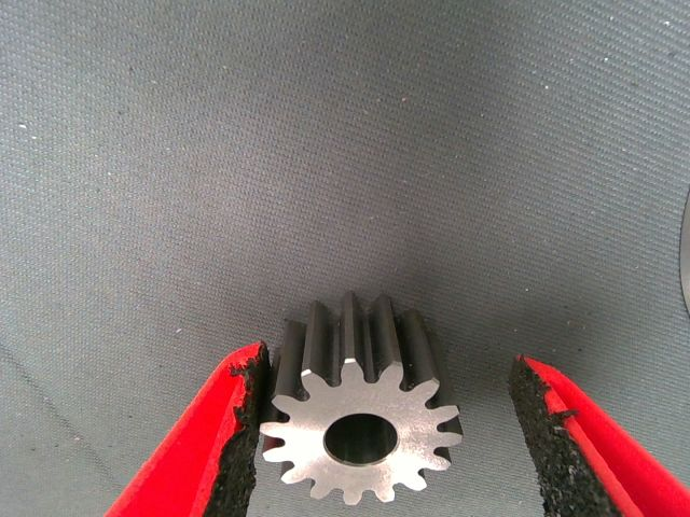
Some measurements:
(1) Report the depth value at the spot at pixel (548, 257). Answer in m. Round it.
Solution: around 0.10 m
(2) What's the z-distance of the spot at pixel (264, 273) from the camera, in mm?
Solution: around 96 mm
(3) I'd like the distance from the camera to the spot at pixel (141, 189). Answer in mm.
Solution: around 86 mm
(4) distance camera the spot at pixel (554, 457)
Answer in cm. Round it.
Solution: around 8 cm
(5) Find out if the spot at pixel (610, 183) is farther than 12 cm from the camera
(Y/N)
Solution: N
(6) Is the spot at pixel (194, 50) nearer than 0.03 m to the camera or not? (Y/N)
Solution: N
